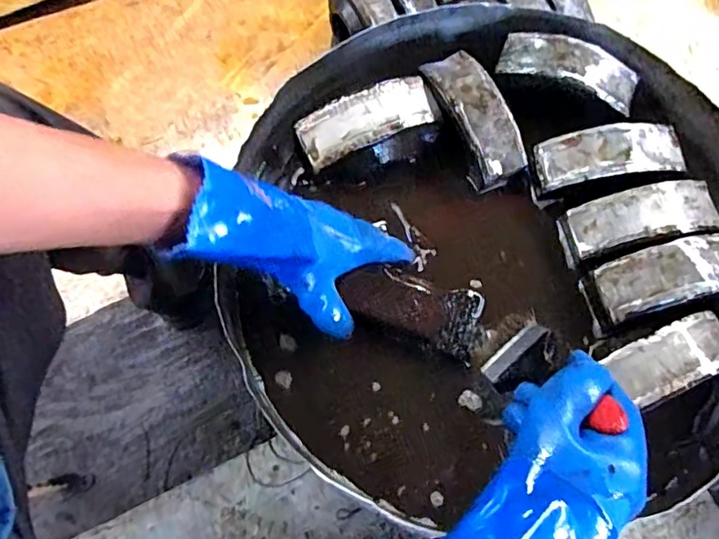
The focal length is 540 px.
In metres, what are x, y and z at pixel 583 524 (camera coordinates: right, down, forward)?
(0.129, 0.147, 0.293)

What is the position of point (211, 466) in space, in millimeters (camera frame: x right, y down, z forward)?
(-222, 298, 812)

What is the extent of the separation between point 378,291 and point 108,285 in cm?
63.5

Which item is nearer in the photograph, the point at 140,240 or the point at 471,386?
the point at 140,240

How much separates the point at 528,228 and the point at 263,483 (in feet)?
1.78

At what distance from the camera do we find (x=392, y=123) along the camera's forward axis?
578 millimetres

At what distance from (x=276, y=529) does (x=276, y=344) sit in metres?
0.39

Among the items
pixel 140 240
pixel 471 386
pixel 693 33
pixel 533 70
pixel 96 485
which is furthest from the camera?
pixel 693 33

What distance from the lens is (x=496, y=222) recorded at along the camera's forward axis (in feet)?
1.99

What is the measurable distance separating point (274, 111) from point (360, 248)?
0.19 m

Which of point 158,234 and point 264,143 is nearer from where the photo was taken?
point 158,234

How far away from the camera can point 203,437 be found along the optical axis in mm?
834

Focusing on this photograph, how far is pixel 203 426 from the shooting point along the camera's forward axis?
2.762 ft

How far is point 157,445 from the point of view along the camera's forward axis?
2.740ft

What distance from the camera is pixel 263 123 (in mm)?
585

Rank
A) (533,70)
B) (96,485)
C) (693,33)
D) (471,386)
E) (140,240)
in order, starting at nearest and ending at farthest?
(140,240), (471,386), (533,70), (96,485), (693,33)

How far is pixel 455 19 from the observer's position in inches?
25.18

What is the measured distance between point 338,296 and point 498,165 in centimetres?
23.2

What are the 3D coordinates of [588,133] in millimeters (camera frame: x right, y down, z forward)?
(248, -147, 573)

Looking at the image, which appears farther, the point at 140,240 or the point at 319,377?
the point at 319,377

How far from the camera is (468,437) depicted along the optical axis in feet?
1.68

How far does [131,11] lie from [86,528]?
96.2 cm

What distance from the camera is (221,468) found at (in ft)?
2.66
